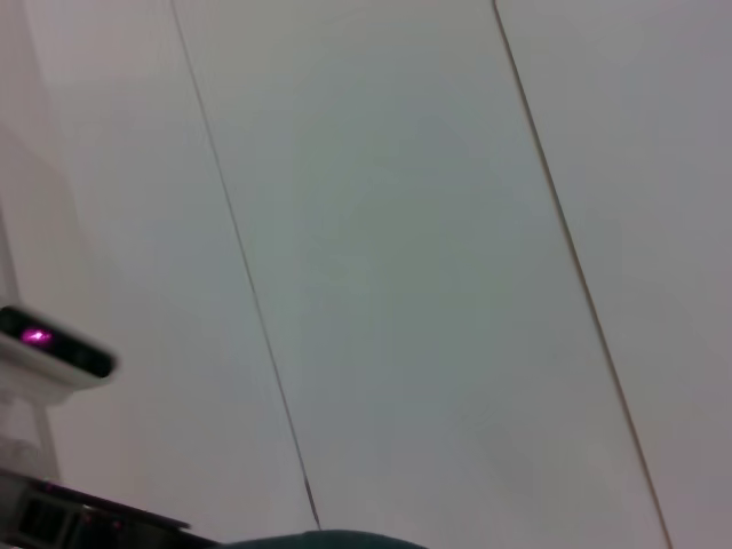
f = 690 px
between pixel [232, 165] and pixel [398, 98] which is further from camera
Pixel [232, 165]

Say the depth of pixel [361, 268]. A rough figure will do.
0.60m

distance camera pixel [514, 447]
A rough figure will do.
0.51m

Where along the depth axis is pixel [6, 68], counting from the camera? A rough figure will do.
1.12m

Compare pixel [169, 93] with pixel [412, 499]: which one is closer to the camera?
Pixel [412, 499]

